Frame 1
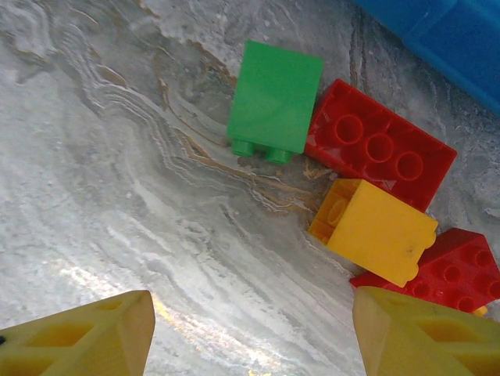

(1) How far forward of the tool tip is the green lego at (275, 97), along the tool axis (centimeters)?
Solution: 5.4 centimeters
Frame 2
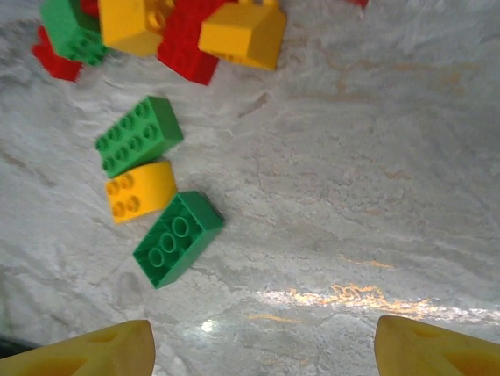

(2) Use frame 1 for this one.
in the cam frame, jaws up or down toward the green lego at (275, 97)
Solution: Up
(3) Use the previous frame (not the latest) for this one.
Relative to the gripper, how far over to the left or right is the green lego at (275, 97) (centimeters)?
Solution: Right: 0.9 centimeters
